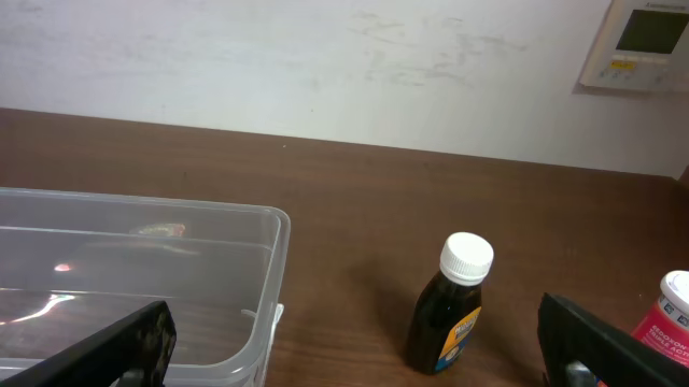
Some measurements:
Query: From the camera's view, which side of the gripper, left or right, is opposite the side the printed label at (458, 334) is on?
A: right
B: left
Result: B
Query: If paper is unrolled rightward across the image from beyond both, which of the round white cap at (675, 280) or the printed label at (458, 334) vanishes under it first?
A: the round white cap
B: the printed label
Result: B
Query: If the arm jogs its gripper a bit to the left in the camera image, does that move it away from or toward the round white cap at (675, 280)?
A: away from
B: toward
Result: A
